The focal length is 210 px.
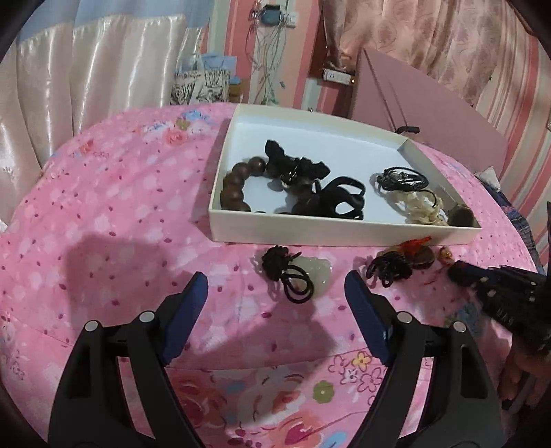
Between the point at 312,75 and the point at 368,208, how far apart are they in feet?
3.322

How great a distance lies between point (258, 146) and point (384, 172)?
16.5cm

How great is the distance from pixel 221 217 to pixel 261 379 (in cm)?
10.5

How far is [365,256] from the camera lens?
16.5cm

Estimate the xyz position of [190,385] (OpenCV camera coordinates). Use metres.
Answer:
(-0.046, 0.091, 0.084)

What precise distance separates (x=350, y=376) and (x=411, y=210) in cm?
19.0

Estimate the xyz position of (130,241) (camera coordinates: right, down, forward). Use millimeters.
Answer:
(-113, 17, 139)

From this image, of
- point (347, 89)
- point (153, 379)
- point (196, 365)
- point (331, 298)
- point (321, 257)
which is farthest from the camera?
point (347, 89)

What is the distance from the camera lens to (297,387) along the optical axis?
92mm

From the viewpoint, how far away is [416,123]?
0.953m

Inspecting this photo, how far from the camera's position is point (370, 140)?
1.114 ft

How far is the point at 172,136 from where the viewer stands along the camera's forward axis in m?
0.245

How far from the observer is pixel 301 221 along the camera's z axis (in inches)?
5.68

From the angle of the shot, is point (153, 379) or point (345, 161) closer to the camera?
point (153, 379)

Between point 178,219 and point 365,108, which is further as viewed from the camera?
point 365,108

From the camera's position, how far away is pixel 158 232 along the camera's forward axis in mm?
152

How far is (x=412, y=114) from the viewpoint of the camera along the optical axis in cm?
92.4

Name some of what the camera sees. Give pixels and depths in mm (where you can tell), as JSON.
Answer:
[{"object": "brown bead bracelet", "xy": [238, 186]}, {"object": "pink headboard", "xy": [430, 100], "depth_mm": 869}, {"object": "black cord", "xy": [401, 177]}, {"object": "white tray", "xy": [341, 233], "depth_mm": 157}]
